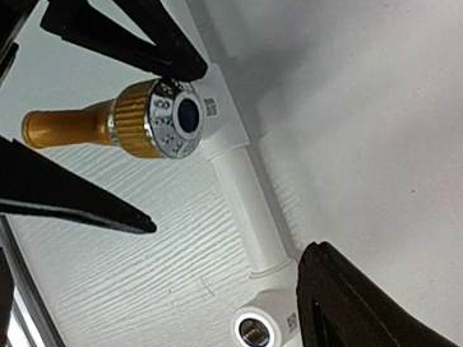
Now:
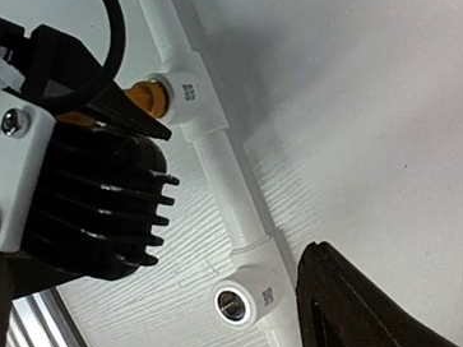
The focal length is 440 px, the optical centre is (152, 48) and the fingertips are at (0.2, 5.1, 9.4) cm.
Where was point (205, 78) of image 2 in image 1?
[225, 92]
